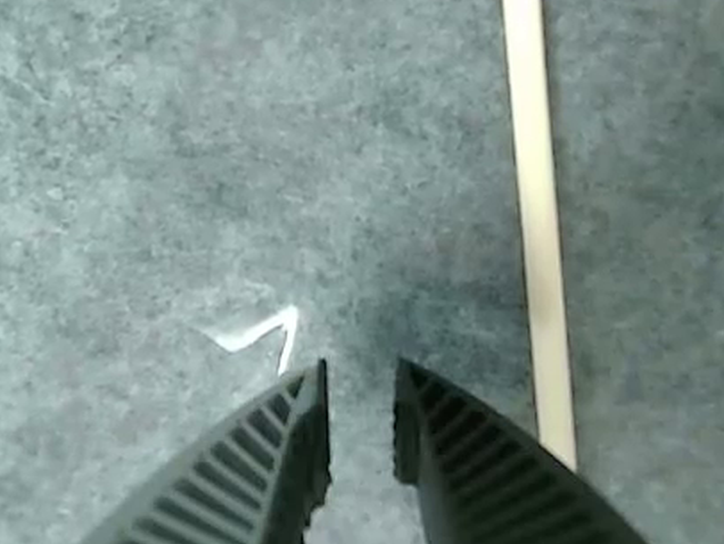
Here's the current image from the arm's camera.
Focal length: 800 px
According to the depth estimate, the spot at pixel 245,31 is 129mm from the camera.
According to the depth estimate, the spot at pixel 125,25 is 131mm from the camera.
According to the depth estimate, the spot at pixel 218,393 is 141mm from the camera.
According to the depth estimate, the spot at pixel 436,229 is 133mm from the camera.
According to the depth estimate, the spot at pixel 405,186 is 132mm from the camera.
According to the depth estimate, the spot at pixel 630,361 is 135mm from the camera.
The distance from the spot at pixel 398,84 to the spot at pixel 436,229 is 24mm.
